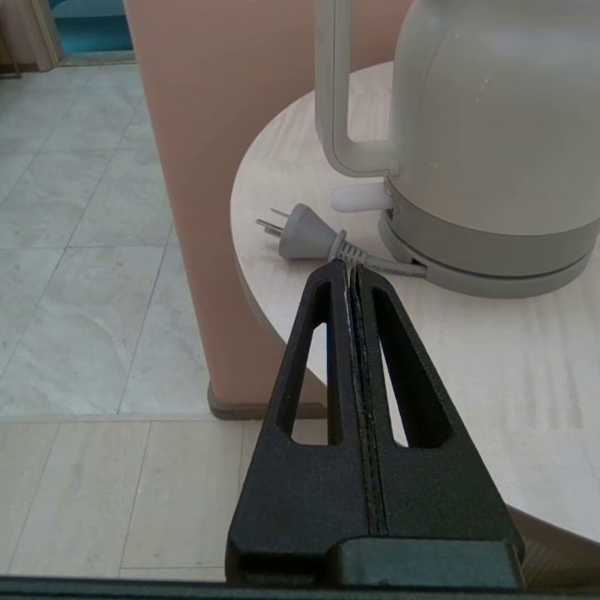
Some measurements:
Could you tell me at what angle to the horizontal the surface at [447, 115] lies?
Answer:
86 deg
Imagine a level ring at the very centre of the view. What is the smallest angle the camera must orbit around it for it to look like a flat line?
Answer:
44 deg
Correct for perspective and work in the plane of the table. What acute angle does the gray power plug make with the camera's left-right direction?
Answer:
8 deg
